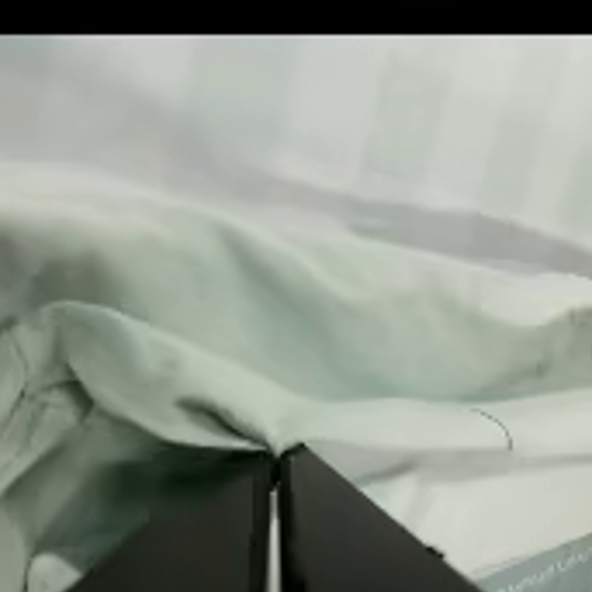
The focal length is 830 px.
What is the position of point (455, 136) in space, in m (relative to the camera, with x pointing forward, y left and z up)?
(0.322, -0.061, 0.061)

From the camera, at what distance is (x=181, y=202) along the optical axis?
0.235 meters

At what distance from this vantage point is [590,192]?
0.415 m

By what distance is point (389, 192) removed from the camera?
303mm

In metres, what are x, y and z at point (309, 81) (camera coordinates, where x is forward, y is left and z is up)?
(0.258, -0.004, 0.066)

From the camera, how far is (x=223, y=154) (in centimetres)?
24.3

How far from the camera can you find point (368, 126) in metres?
0.284

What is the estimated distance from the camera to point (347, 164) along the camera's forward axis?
283 mm

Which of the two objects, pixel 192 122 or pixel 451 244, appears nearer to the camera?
pixel 192 122

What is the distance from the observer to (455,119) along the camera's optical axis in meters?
0.318

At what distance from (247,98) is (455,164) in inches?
4.47

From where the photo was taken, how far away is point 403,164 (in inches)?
11.95

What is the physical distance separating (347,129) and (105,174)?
0.304ft

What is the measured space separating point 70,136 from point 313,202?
0.304 feet

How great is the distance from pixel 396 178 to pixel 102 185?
0.124m

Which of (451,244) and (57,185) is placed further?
(451,244)

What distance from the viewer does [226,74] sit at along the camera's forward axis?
9.27 inches

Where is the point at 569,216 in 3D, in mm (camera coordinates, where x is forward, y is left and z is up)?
(407, -133, 39)

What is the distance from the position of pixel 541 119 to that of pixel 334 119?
5.23 inches

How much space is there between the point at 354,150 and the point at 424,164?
1.59 inches
